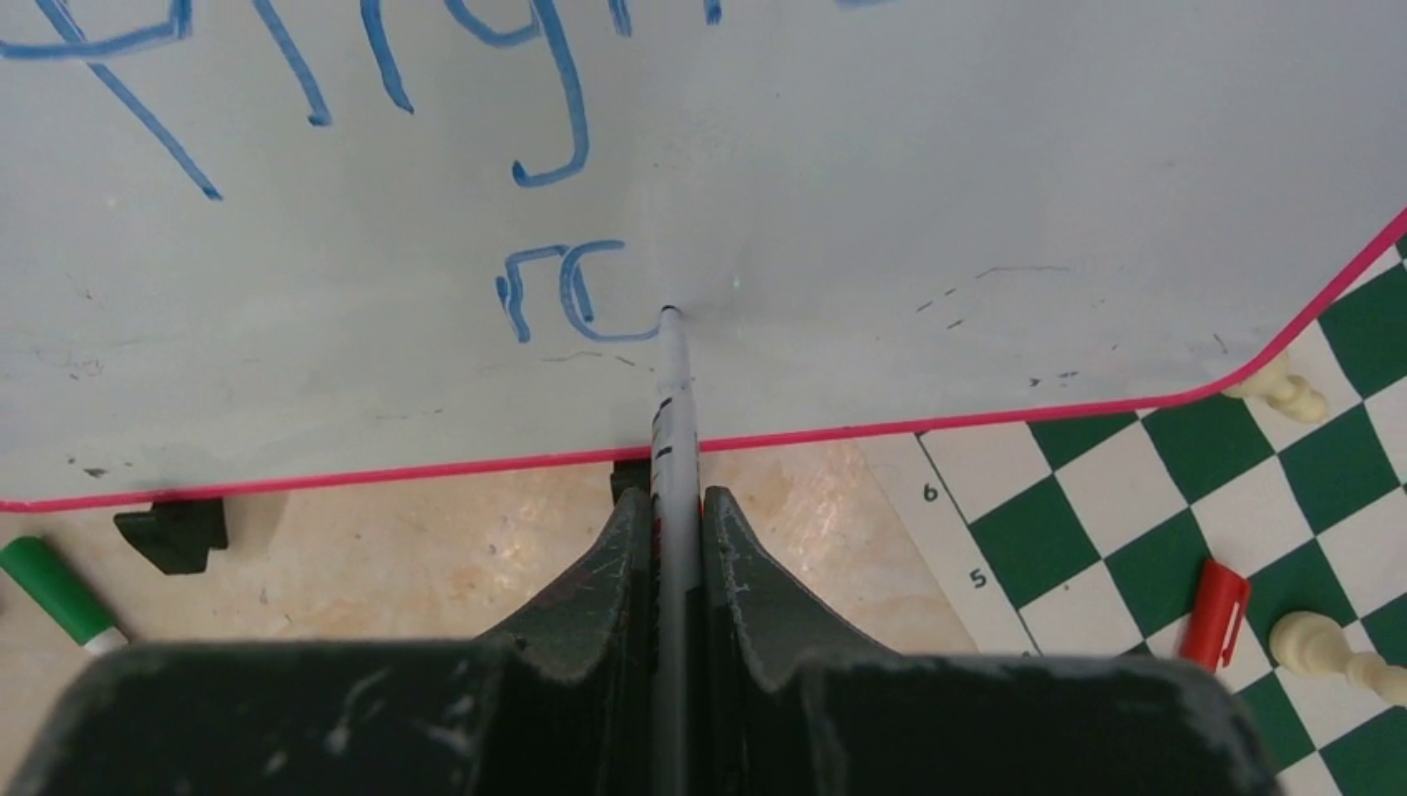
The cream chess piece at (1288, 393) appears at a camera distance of 9.8 inches.
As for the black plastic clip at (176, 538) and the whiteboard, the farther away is the black plastic clip.
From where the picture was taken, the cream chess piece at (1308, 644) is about 10.0 inches away.
